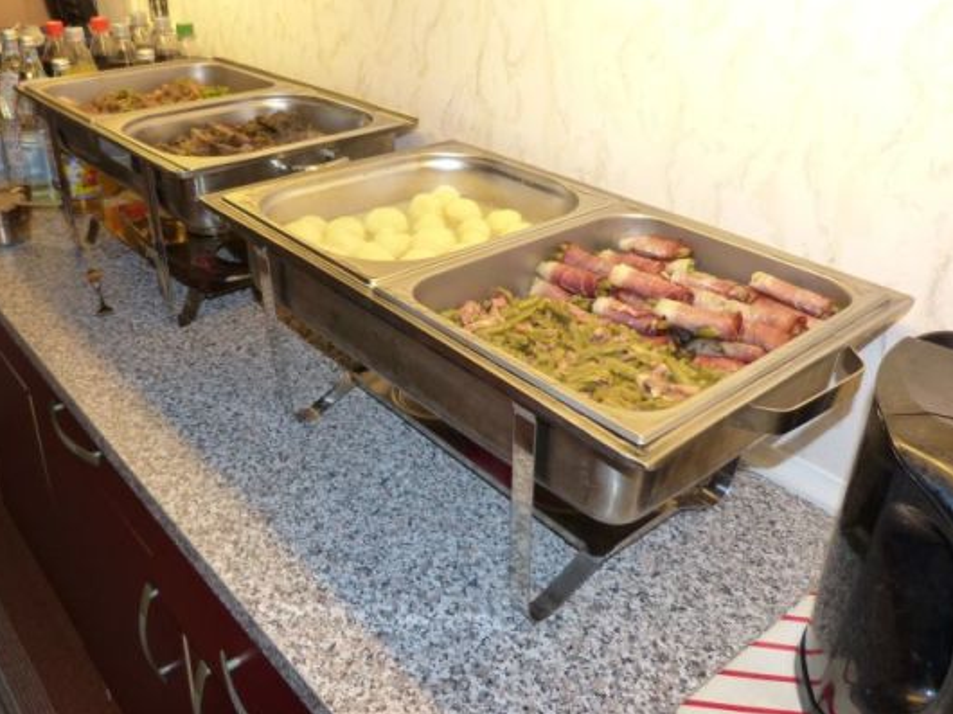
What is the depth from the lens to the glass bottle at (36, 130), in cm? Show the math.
Edges: (25, 33), (42, 203)
True size across the line of sight ≈ 32.4 cm
Size in pixels = sqrt((42 - 25)^2 + (203 - 33)^2) = 171 px
Focal length ≈ 830 px
Distance = focal length * true size / size in pixels = 830 * 32.4 / 171 = 157.3 cm
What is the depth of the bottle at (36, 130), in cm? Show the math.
Edges: (24, 33), (43, 205)
True size across the line of sight ≈ 32.9 cm
Size in pixels = sqrt((43 - 24)^2 + (205 - 33)^2) = 173 px
Distance = focal length * true size / size in pixels = 830 * 32.9 / 173 = 157.8 cm
